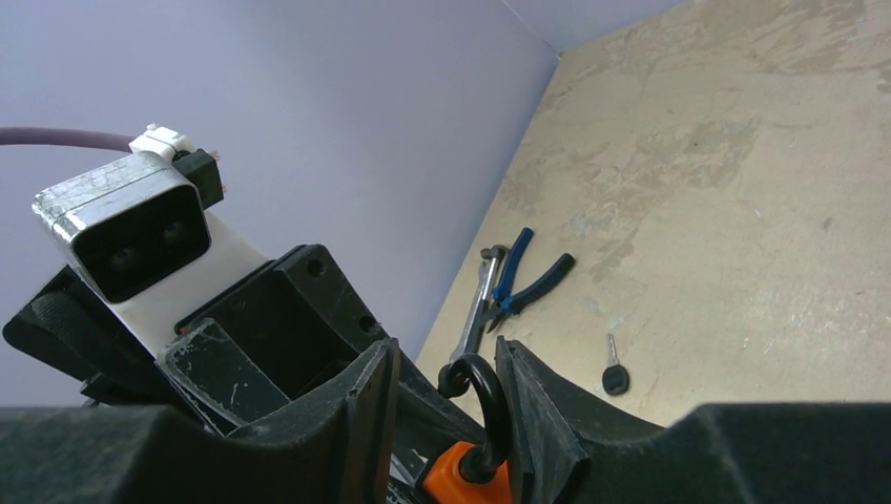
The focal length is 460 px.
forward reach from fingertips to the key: 0.153 m.
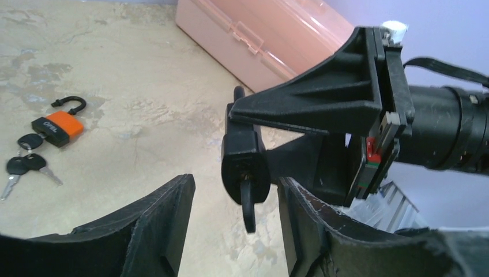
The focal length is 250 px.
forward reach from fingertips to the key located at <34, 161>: 0.109 m.
